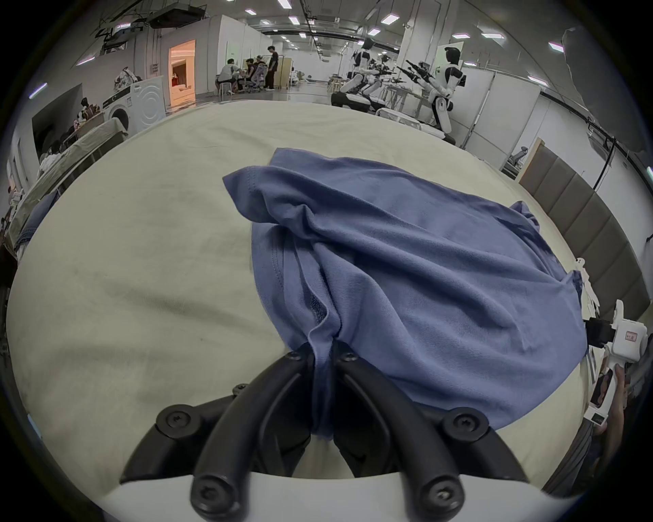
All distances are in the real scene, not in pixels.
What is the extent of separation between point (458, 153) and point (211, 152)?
32.56 inches

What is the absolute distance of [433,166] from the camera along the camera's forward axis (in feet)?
1.08

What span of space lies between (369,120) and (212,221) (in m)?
0.63

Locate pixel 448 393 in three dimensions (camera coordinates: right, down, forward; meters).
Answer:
(0.089, 0.096, 0.101)

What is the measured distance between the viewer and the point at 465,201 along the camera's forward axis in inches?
9.72

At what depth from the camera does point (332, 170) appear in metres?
0.23

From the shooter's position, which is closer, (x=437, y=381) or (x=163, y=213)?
(x=437, y=381)

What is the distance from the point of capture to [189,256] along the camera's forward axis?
0.12 m

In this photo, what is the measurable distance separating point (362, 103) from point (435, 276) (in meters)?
3.77

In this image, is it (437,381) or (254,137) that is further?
(254,137)

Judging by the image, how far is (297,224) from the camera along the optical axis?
0.16 metres

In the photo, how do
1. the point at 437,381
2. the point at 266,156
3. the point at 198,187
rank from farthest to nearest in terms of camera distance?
the point at 266,156
the point at 198,187
the point at 437,381

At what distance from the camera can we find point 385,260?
158 mm

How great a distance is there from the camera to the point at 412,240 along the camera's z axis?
0.572 feet

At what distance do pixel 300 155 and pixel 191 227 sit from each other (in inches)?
6.22

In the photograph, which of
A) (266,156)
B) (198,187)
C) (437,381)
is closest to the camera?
(437,381)

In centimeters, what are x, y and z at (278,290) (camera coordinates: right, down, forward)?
(-3.6, 2.1, 13.8)

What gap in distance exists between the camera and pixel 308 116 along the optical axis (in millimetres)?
424

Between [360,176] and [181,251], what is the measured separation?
0.21 metres

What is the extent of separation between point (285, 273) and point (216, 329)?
6.8 cm

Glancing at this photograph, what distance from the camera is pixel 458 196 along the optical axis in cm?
24.4

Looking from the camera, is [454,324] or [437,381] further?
[454,324]

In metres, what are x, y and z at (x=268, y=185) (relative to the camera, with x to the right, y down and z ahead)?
(-0.049, -0.064, 0.150)
